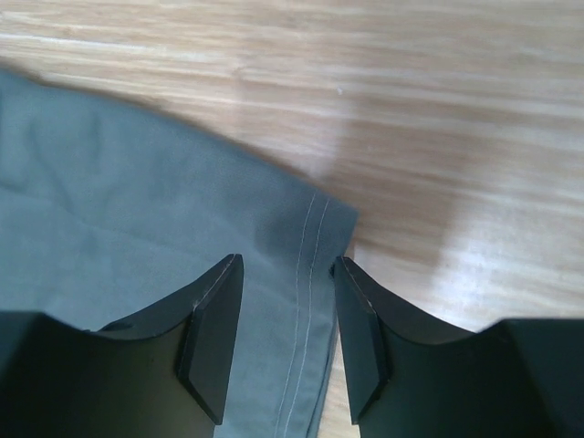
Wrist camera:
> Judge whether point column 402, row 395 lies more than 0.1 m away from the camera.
nope
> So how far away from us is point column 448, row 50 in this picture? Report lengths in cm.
Point column 448, row 50 sits about 13 cm away.
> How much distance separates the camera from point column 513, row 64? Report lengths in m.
Depth: 0.13 m.
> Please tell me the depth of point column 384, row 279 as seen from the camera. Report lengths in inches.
Somewhere near 7 in.
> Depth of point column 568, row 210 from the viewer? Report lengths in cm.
I'd estimate 13 cm.
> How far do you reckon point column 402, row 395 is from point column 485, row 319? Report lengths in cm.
roughly 11 cm
